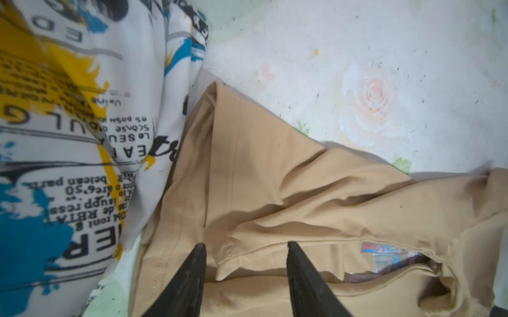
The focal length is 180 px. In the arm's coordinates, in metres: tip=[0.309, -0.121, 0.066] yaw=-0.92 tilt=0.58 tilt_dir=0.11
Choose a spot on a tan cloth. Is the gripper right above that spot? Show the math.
Tan cloth: pixel (262, 188)
Going straight down, the gripper lands at: (225, 223)
Gap right in the picture ≈ 0.030 m
Gap up in the picture ≈ 0.024 m
Picture right, in the arm's axes = (cos(yaw), sin(yaw)) = (cos(-0.92), sin(-0.92)) = (0.606, -0.796)
Picture up, in the arm's axes = (-sin(yaw), cos(yaw)) = (0.796, 0.606)
Move = gap right × picture right + gap up × picture up = 0.030 × (0.606, -0.796) + 0.024 × (0.796, 0.606) = (0.037, -0.009) m
New position = tip + move = (0.309, -0.121) + (0.037, -0.009) = (0.346, -0.130) m
Distance to move = √(0.037² + (-0.009)²) = 0.038 m
Lined up (within 0.02 m)? 0.038 ≥ 0.02, so no
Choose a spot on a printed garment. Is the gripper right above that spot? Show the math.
Printed garment: pixel (101, 63)
Going straight down, the gripper lands at: (225, 223)
Gap right in the picture ≈ -0.070 m
Gap up in the picture ≈ 0.093 m
Picture right, in the arm's axes = (cos(yaw), sin(yaw)) = (cos(-0.92), sin(-0.92)) = (0.606, -0.796)
Picture up, in the arm's axes = (-sin(yaw), cos(yaw)) = (0.796, 0.606)
Move = gap right × picture right + gap up × picture up = -0.070 × (0.606, -0.796) + 0.093 × (0.796, 0.606) = (0.032, 0.112) m
New position = tip + move = (0.309, -0.121) + (0.032, 0.112) = (0.341, -0.009) m
Distance to move = √(0.032² + 0.112²) = 0.116 m
Lined up (within 0.02 m)? 0.116 ≥ 0.02, so no
